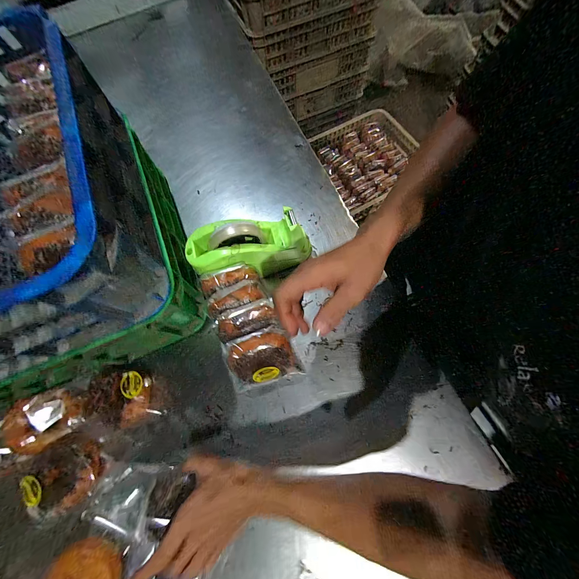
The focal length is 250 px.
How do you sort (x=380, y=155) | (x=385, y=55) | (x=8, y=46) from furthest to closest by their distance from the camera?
(x=385, y=55) > (x=380, y=155) > (x=8, y=46)

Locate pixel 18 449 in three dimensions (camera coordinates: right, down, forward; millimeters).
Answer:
(-399, 235, 372)

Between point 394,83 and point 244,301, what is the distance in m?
1.861

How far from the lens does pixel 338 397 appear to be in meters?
0.407

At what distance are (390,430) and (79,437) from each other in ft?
1.587

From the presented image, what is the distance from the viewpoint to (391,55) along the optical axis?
1.380 metres

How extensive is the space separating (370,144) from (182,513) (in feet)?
4.488

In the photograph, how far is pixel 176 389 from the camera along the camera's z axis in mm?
422

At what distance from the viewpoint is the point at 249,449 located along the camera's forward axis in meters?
0.391

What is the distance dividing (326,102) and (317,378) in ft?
4.908

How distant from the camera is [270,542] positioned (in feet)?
1.156

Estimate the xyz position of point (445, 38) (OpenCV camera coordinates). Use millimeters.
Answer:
(899, -1450, 1461)

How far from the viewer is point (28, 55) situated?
0.359 meters

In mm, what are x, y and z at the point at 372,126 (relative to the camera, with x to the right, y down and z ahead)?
(389, -758, 1180)

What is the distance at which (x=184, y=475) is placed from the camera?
1.130 ft

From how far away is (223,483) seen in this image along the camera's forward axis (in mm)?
318

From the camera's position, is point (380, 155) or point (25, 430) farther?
point (380, 155)

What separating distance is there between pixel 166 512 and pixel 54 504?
18.3cm

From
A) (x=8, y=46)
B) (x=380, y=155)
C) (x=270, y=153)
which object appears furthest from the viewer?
(x=380, y=155)

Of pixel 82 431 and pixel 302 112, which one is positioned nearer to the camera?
pixel 82 431

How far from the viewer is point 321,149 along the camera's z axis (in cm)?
115.5

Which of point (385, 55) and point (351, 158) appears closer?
point (351, 158)

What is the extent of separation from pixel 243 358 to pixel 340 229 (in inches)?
12.05
